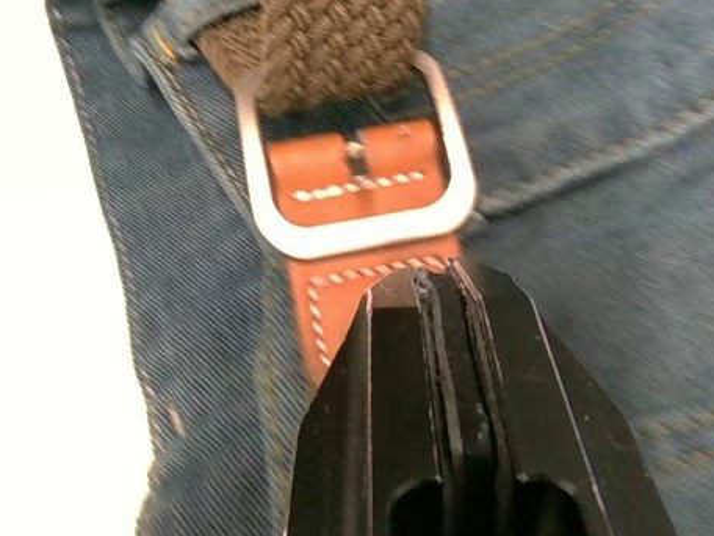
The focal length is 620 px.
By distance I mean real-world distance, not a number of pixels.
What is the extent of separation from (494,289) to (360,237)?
1.19 inches

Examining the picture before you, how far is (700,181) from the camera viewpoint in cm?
11.4

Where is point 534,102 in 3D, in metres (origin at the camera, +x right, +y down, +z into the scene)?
(0.039, -0.036, 0.129)

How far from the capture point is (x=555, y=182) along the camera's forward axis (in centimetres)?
12.0

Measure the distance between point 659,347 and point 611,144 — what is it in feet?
0.138

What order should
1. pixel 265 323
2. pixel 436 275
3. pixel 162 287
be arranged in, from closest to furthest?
pixel 436 275
pixel 265 323
pixel 162 287

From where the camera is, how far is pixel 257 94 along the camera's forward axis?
0.112 meters

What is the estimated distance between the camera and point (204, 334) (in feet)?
0.409

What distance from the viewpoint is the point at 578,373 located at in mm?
65

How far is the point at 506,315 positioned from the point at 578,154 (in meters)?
0.064

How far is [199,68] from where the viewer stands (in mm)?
131

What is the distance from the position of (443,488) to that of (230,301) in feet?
0.260

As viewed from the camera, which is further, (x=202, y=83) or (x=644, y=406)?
(x=202, y=83)

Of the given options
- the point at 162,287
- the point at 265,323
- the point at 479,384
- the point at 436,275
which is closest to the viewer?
the point at 479,384

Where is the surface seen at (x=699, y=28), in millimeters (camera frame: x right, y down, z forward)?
(75, -52, 125)

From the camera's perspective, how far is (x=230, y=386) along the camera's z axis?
116 mm

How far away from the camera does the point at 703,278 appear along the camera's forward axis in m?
0.107

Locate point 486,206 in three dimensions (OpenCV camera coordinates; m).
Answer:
(0.026, -0.012, 0.121)

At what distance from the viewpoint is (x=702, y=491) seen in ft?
0.308

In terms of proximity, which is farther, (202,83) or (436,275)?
(202,83)

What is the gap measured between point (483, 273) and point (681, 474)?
48 mm

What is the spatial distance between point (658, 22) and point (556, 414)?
0.108 meters
